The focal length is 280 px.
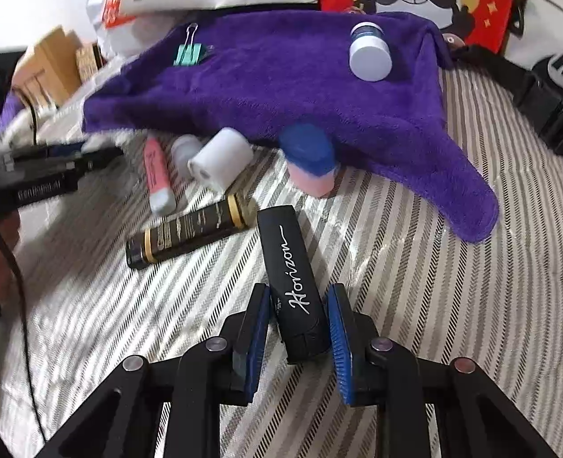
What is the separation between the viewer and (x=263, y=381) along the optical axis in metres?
0.11

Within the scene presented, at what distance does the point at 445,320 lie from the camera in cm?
11.0

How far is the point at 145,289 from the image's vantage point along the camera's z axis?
0.473 feet

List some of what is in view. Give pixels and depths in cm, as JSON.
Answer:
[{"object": "blue cap", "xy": [309, 163], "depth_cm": 13.0}]

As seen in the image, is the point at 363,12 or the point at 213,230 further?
the point at 363,12

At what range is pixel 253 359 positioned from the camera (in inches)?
2.98

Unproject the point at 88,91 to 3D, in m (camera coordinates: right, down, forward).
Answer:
(-0.346, -0.236, 0.351)

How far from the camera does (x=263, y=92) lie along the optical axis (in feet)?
0.71

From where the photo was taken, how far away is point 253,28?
0.28 m

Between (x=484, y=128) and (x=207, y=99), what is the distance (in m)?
0.22

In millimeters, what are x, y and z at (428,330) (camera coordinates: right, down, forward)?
(68, 48, 109)

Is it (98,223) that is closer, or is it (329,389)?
(329,389)

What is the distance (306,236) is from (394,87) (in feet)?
0.51

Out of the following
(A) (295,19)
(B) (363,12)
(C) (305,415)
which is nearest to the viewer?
(C) (305,415)

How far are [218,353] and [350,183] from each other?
0.12 metres

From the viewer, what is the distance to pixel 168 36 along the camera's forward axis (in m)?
0.29

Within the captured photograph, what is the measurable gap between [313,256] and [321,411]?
2.99 inches

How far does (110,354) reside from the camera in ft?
0.41
